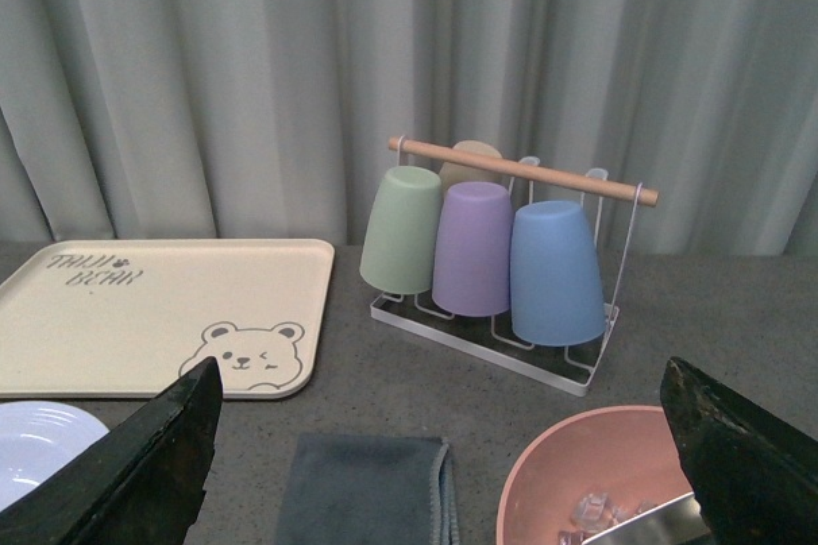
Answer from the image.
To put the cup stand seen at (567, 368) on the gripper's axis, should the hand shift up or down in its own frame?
In the tool frame, pointing straight at the cup stand seen at (567, 368) requires the gripper to move down.

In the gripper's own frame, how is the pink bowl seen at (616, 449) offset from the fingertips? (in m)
The hand-frame displacement from the fingertips to the pink bowl seen at (616, 449) is 0.138 m to the right, 0.212 m down and 0.157 m forward.

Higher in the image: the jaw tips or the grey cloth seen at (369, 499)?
In the image, the jaw tips appear higher than the grey cloth seen at (369, 499).

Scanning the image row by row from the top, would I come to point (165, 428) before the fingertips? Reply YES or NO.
NO.

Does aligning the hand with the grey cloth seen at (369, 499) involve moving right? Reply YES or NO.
NO.

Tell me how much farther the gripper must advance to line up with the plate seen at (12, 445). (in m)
About 0.203 m along the axis.

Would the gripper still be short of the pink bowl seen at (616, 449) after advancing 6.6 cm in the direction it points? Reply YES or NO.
YES.

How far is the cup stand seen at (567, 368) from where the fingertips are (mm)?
It's 434 mm.

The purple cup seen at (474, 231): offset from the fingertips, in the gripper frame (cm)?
In the end effector's frame, the offset from the fingertips to the purple cup seen at (474, 231) is 6.5 cm to the right, 14.4 cm down and 32.7 cm forward.

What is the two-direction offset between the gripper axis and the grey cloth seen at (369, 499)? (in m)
It's 0.021 m to the left and 0.272 m down.

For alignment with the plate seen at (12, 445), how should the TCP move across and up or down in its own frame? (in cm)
The in-plane displacement from the gripper axis to the plate seen at (12, 445) amounts to 29.7 cm to the left and 26.6 cm down.

